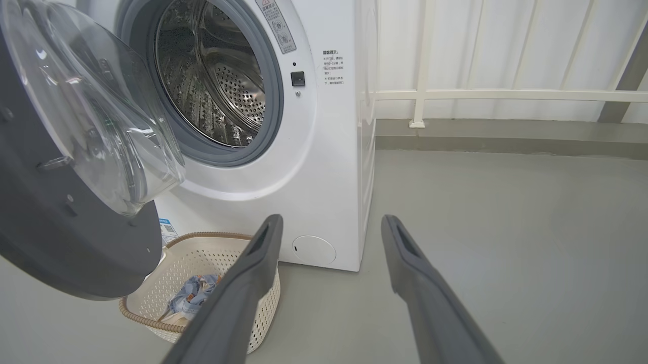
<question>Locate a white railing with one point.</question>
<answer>column 507, row 94</answer>
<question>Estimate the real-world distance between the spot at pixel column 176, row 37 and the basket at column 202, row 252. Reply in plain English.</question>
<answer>I'd say 50.4 centimeters.</answer>
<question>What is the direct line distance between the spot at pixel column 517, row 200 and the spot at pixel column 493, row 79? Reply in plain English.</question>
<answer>Straight line: 53.5 centimeters.</answer>
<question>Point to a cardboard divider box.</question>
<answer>I can't tell, because I don't see any cardboard divider box.</answer>
